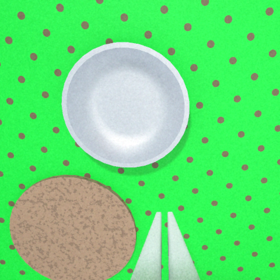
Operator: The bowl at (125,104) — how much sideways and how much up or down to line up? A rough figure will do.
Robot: 25 mm left; 44 mm up
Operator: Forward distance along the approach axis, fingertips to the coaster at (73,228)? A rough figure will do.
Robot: 77 mm
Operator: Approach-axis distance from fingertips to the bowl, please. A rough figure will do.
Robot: 75 mm
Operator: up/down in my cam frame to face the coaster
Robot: down
